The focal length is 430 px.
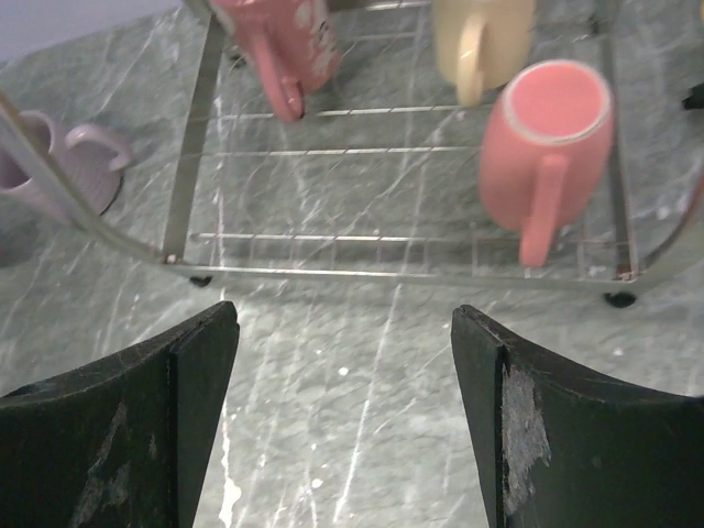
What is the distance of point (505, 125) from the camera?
0.250 metres

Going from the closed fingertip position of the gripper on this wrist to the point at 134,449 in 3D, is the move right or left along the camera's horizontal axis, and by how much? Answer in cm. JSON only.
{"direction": "left", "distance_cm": 4.0}

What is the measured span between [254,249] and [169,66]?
277 mm

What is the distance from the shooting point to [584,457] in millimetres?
62

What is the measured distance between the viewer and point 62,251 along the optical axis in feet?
1.615

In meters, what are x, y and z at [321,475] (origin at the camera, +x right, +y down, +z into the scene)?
(-0.033, 0.181, 0.363)

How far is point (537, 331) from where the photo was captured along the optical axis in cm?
35.3

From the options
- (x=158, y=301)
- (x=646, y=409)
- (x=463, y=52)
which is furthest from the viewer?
(x=158, y=301)

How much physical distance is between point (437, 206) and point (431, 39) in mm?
188

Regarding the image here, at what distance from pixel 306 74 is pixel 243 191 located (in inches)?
5.49

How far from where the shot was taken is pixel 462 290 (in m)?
0.377

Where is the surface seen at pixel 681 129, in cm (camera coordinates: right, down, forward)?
(27.7, -11.3, 36.8)

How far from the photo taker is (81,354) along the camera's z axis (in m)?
0.450

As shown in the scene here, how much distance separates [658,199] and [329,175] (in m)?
0.293

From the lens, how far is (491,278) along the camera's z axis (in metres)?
0.370

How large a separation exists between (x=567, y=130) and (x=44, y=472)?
259 millimetres

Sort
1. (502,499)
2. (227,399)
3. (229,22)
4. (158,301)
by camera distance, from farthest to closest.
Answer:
(158,301), (227,399), (229,22), (502,499)

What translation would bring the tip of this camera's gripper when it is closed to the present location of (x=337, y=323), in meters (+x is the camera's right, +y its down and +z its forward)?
(-0.018, 0.041, 0.245)

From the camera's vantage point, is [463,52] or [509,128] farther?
[463,52]

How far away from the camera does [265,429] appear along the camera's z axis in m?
0.384

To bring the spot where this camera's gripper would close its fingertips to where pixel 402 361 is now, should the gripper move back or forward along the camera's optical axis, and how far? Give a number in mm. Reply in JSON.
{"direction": "forward", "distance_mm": 223}

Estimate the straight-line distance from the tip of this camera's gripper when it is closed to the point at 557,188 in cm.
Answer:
16.1

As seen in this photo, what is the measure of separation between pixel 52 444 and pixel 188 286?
0.403 metres

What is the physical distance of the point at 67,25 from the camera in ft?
1.864

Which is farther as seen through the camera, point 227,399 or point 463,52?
point 227,399

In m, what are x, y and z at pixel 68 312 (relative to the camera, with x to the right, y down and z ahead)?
(-0.319, 0.057, 0.468)
